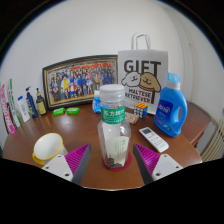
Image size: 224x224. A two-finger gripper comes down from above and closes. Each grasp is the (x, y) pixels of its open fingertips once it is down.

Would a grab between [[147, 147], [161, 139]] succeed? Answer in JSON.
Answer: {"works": true}

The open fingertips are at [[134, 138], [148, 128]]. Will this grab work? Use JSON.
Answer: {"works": false, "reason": "off_balance"}

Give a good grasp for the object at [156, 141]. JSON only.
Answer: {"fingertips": [[144, 146], [158, 134]]}

